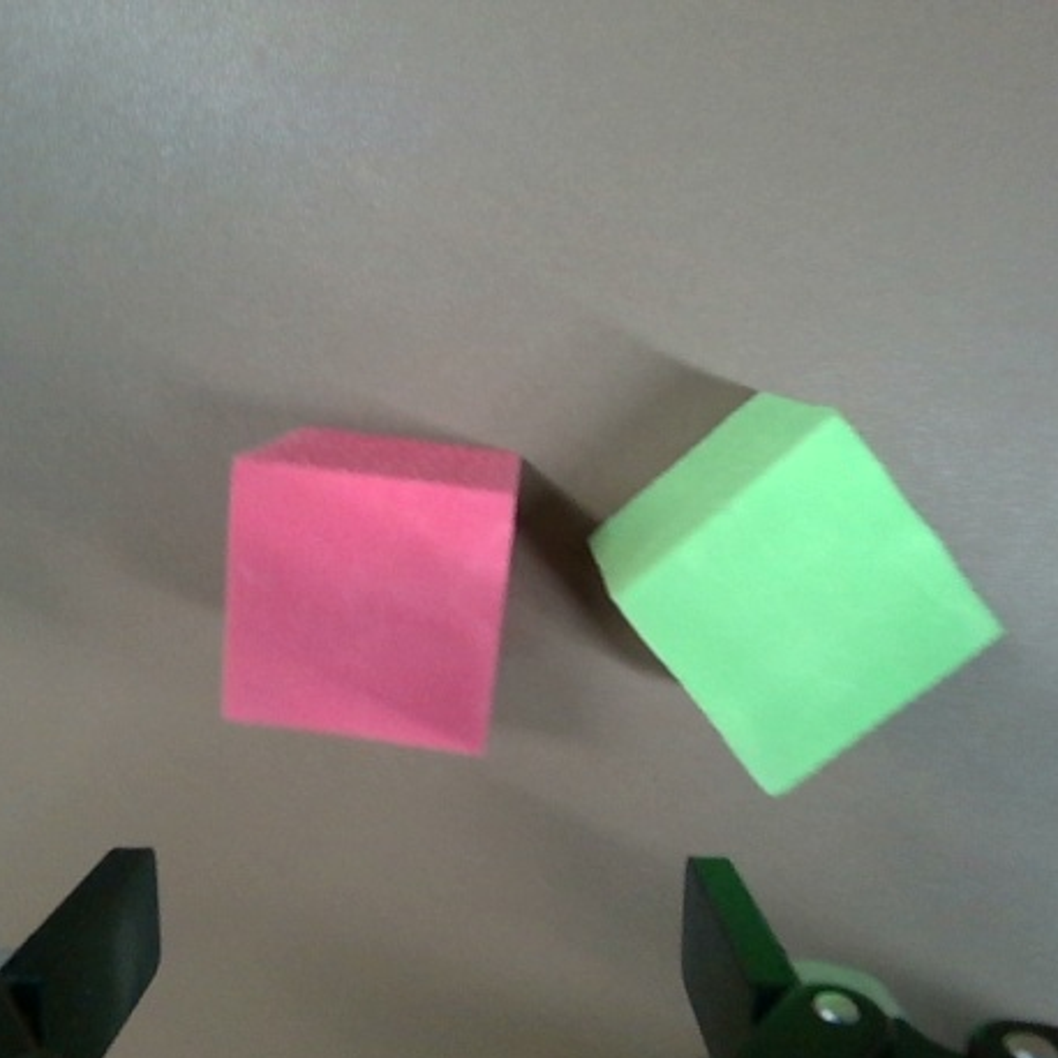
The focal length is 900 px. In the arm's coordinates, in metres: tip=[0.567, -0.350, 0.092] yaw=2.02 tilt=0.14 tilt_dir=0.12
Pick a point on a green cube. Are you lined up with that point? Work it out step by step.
Green cube: pixel (777, 571)
Spot straight below the gripper: (458, 704)
Offset right in the image ≈ 0.072 m
Offset up in the image ≈ 0.053 m
Image right, in the arm's axes = (cos(yaw), sin(yaw)) = (cos(2.02), sin(2.02)) = (-0.434, 0.901)
Image up, in the arm's axes = (-sin(yaw), cos(yaw)) = (-0.901, -0.434)
Move = offset right × image right + offset up × image up = 0.072 × (-0.434, 0.901) + 0.053 × (-0.901, -0.434) = (-0.079, 0.042) m
Target = tip + move = (0.567, -0.350) + (-0.079, 0.042) = (0.488, -0.308) m
Length of the move = √((-0.079)² + 0.042²) = 0.089 m
Lined up (within 0.02 m)? 0.089 ≥ 0.02, so no
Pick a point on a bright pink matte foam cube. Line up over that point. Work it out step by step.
Bright pink matte foam cube: pixel (370, 541)
Spot straight below the gripper: (458, 704)
Offset right in the image ≈ -0.013 m
Offset up in the image ≈ 0.061 m
Image right, in the arm's axes = (cos(yaw), sin(yaw)) = (cos(2.02), sin(2.02)) = (-0.434, 0.901)
Image up, in the arm's axes = (-sin(yaw), cos(yaw)) = (-0.901, -0.434)
Move = offset right × image right + offset up × image up = -0.013 × (-0.434, 0.901) + 0.061 × (-0.901, -0.434) = (-0.049, -0.038) m
Target = tip + move = (0.567, -0.350) + (-0.049, -0.038) = (0.518, -0.388) m
Length of the move = √((-0.049)² + (-0.038)²) = 0.062 m
Lined up before moving (within 0.02 m)? 0.062 ≥ 0.02, so no
